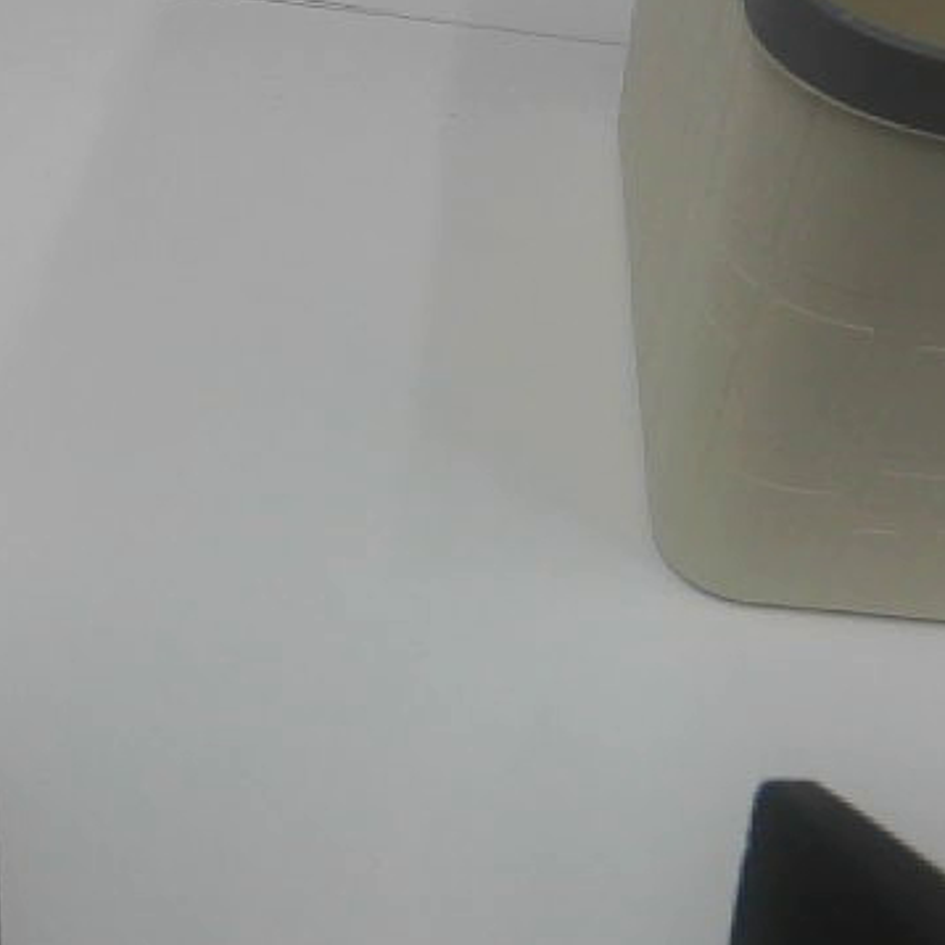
How far must the end effector move forward until its tips are level with the beige basket @ (922, 341) in m? To be level with the beige basket @ (922, 341), the gripper must still advance 0.229 meters.
left/right distance from the fingertips to the beige basket @ (922, 341)
Report lengths in m. The lateral shift required before the jaws line up with the beige basket @ (922, 341) is 0.146 meters right.
